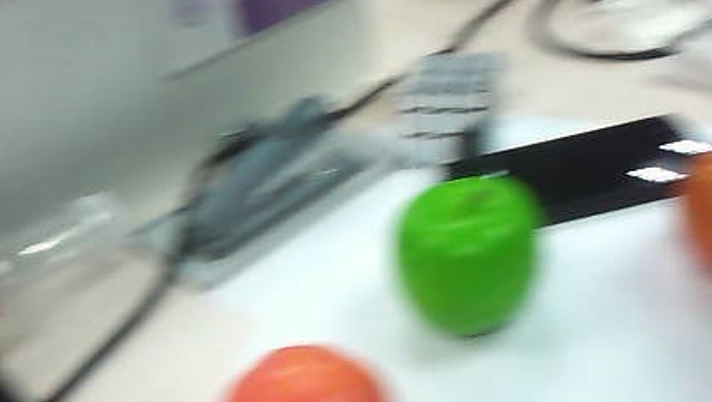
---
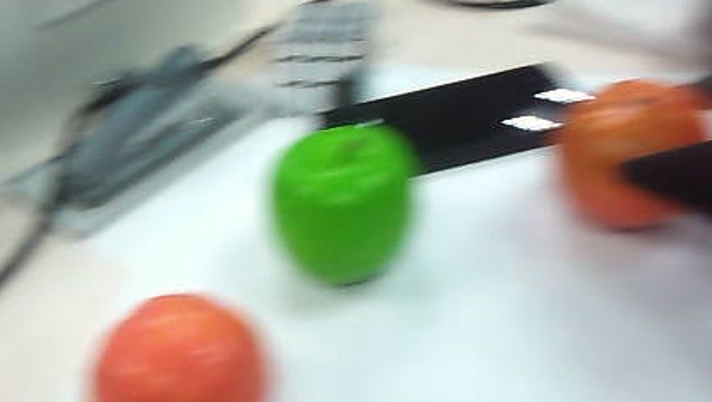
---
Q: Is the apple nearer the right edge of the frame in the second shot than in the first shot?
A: No
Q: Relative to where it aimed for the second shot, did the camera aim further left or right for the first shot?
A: Left
